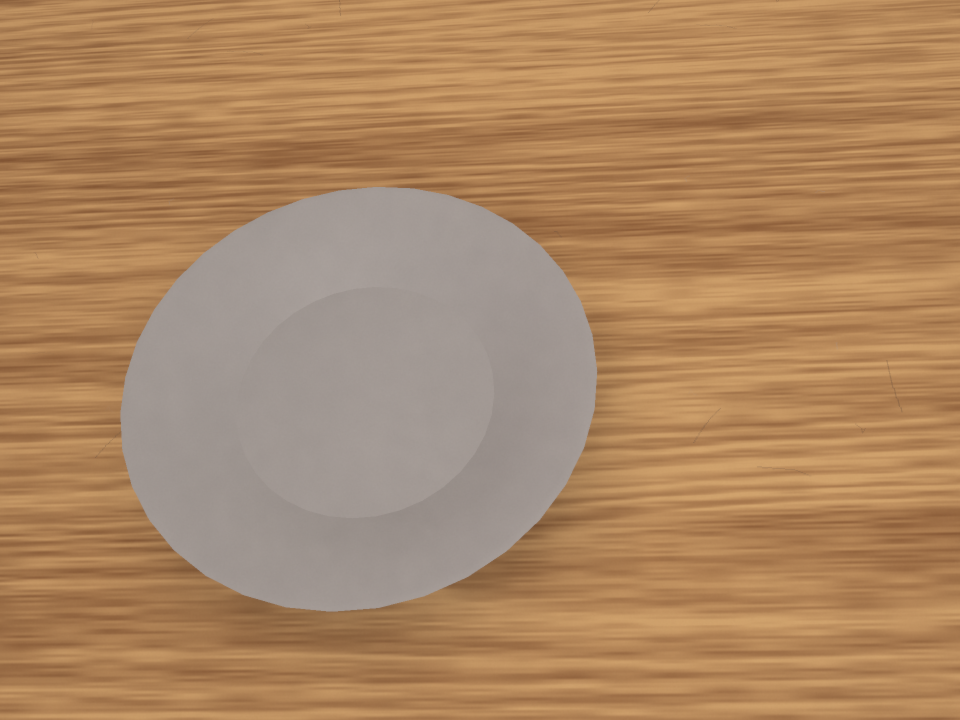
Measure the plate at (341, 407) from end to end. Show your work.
Physical size ≈ 16.8 cm
Endpoints: (143, 506), (574, 291)
Apparent size = sqrt((574 - 143)^2 + (506 - 291)^2) = 482 px
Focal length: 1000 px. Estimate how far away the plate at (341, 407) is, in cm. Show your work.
Depth = focal length * physical size / apparent size = 1000 * 16.8 / 482 = 34.9 cm
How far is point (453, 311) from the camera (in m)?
0.384
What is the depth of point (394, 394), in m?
0.368
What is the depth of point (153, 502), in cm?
33.7
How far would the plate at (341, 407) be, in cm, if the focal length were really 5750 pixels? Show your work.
Depth = focal length * physical size / apparent size = 5750 * 16.8 / 482 = 200.4 cm
